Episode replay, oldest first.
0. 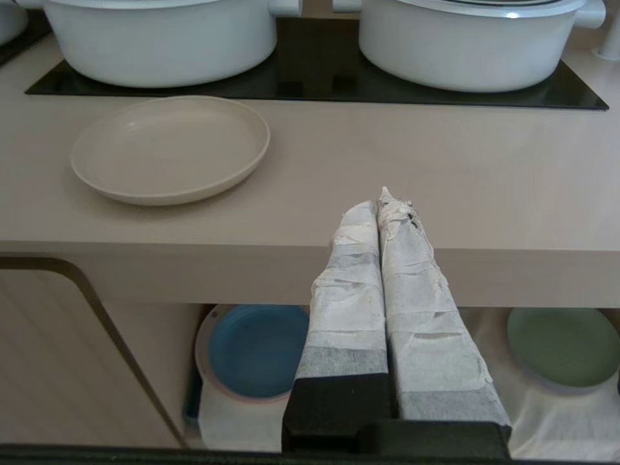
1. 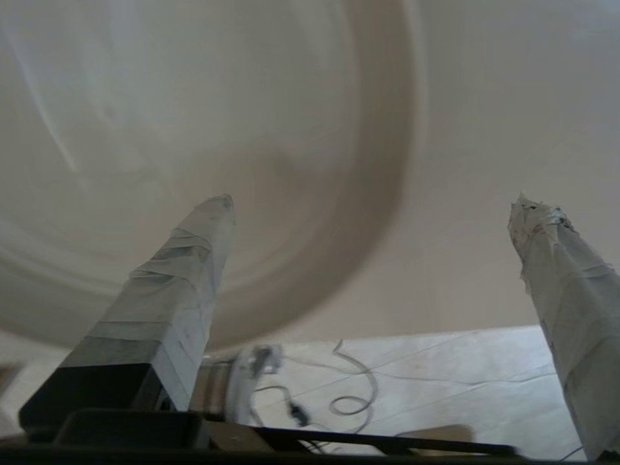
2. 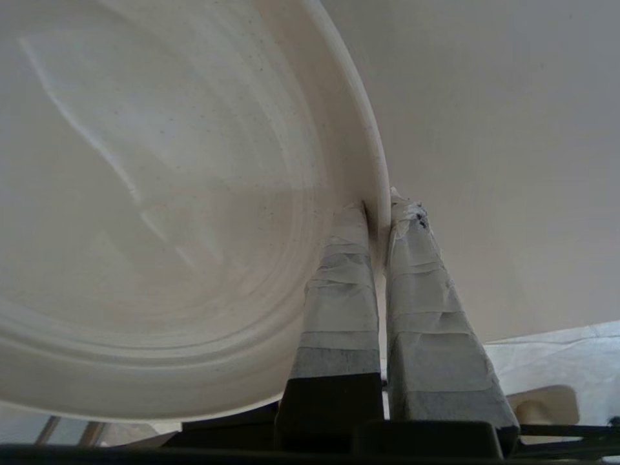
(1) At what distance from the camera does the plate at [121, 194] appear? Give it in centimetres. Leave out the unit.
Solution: 20.8
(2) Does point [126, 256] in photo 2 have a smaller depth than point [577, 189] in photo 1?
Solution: No.
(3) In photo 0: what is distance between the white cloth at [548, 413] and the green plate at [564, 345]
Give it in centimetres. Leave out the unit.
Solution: 12.4
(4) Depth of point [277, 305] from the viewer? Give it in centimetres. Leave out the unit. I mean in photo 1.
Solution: 18.0
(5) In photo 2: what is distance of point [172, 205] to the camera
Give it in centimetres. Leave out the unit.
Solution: 20.8
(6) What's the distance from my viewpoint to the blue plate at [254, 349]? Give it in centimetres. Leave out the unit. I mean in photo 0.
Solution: 73.9
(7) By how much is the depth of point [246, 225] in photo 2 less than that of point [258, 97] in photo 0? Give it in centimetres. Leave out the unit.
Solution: 33.8
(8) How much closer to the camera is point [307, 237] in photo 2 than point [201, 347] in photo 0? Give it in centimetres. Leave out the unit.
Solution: 54.8
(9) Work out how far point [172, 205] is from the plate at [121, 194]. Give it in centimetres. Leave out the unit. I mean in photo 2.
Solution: 2.5
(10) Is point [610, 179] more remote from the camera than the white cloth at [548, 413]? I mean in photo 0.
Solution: No.
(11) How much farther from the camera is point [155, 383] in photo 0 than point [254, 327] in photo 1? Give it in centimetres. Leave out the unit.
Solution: 40.3
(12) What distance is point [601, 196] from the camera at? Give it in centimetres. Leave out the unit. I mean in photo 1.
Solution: 15.0
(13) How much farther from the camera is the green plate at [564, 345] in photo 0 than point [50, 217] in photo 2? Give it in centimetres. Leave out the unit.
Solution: 49.3
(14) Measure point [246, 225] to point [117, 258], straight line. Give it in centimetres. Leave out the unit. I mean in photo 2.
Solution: 6.8
